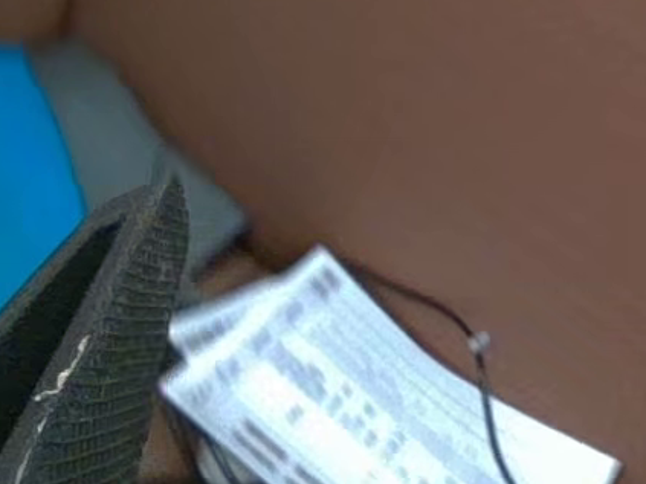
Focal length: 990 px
Question: How far back from the lens is pixel column 629, row 417? Roughly is fine. Reply in plain English.
Answer: Close to 652mm.

Question: Next, the distance between pixel column 242, row 136 and pixel column 307, row 217. Roughly is fine. Reply in plain English.
Answer: Roughly 77mm in a straight line.

Question: How far away does pixel column 455, row 142 sit from the point where this was shot? Roughly is fine. Reply in plain English.
Answer: About 639mm.

Question: Give the depth of pixel column 242, row 136 relative to the camera. Roughly is fine. Reply in plain English.
Answer: Its depth is about 758mm.

Question: How far is pixel column 307, row 217 from where the picture was taken? Roughly is fine. Reply in plain English.
Answer: About 756mm from the camera.

